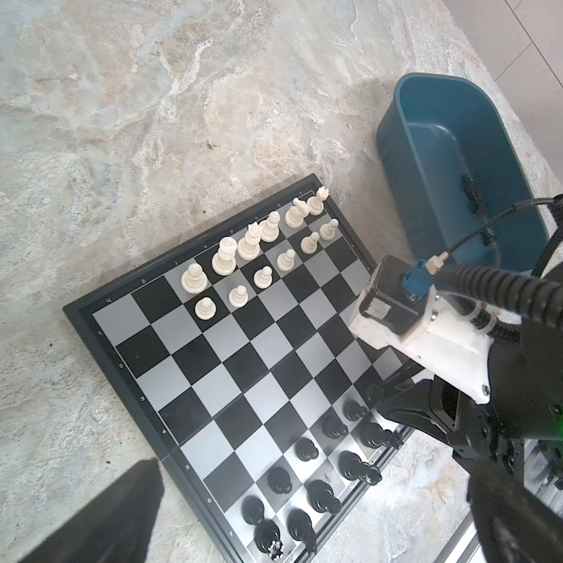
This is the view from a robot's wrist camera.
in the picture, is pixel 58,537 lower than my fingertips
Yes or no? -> yes
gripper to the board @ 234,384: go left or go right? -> left
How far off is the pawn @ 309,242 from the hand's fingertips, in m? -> approximately 0.236m
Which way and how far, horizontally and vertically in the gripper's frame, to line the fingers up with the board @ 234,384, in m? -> left: 0.062m; down: 0.095m
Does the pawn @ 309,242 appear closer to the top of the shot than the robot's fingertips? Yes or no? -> yes
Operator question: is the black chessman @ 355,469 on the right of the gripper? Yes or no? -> yes
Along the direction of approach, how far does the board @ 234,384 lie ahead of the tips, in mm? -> approximately 143mm
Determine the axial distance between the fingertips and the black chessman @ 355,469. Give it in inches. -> approximately 4.5in
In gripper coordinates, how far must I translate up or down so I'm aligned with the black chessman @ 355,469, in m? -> down: 0.155m
